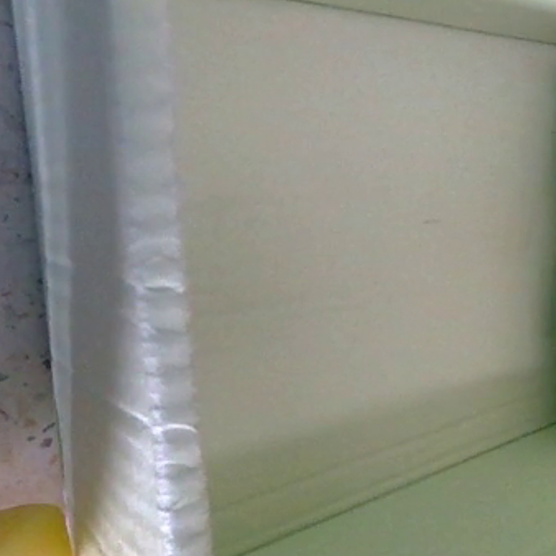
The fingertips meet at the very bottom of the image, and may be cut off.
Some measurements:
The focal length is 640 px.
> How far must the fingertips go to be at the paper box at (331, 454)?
3.9 cm.
